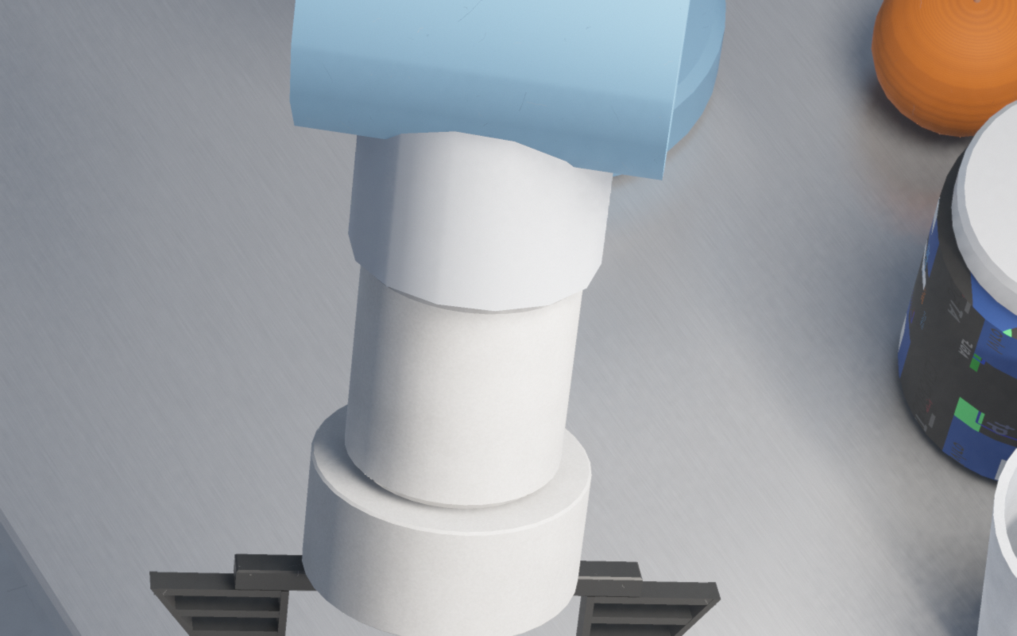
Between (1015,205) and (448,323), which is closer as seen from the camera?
(448,323)

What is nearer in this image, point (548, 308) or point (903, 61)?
point (548, 308)

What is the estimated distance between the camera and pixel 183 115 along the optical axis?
118.9 cm

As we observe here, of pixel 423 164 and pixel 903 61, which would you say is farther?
pixel 903 61

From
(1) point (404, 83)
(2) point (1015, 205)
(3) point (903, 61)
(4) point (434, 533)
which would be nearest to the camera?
(1) point (404, 83)

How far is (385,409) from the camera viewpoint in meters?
0.855

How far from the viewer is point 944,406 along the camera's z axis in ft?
3.649

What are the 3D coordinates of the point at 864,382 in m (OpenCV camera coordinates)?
(0.116, 0.021, 1.151)

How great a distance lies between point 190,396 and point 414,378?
0.305 metres

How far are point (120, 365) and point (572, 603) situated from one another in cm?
16.7

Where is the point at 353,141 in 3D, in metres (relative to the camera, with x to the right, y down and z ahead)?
(-0.052, -0.059, 1.186)

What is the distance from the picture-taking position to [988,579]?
1.045m

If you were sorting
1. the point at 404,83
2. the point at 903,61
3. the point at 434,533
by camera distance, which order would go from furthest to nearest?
1. the point at 903,61
2. the point at 434,533
3. the point at 404,83

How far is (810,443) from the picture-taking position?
3.740 ft

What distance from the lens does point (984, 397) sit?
3.570ft

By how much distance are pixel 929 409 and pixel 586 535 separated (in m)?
0.115

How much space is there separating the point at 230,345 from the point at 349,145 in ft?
0.276

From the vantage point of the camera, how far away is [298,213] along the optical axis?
1173 millimetres

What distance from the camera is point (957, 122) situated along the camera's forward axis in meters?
1.164

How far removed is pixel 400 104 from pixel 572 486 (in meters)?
0.125

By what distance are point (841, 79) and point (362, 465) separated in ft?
1.262

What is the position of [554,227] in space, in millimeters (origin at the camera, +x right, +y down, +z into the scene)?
(11, -21, 825)

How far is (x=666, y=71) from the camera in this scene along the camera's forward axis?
78.6 centimetres
